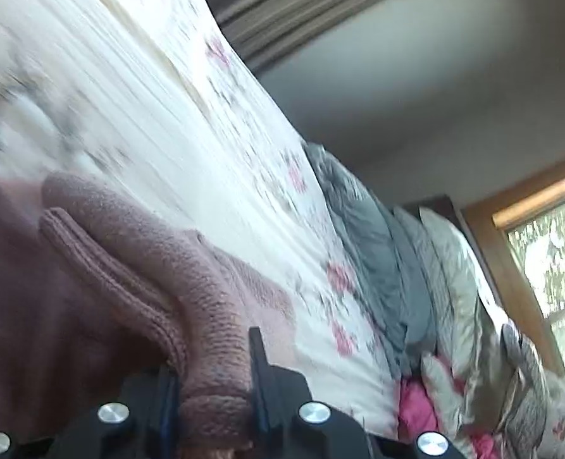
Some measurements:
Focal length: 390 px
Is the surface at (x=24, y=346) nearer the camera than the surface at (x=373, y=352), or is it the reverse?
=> surface at (x=24, y=346)
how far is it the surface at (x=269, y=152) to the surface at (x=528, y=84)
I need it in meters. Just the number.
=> 2.071
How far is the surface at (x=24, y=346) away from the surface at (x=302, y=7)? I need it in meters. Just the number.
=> 1.696
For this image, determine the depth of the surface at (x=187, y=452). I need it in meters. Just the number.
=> 0.083
